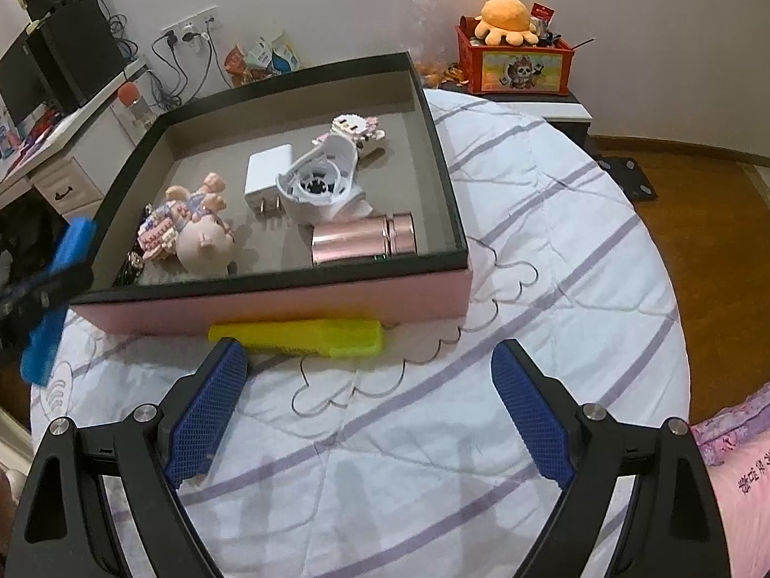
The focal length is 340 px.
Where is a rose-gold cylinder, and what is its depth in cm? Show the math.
Position in the image: (362, 240)
Edges: (311, 243), (414, 232)
Apparent size = sqrt((414 - 311)^2 + (243 - 232)^2) = 104 px
True size: about 5.2 cm
Distance = focal length * true size / apparent size = 340 * 5.2 / 104 = 17.0 cm
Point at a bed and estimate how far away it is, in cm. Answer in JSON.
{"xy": [511, 315], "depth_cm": 17.5}
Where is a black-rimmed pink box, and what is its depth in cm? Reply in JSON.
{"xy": [274, 301], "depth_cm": 16.7}
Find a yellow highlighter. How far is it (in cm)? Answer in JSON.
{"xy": [298, 336], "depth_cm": 17.4}
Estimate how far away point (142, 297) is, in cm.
16.8
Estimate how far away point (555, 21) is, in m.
0.82
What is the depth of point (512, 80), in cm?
83.4
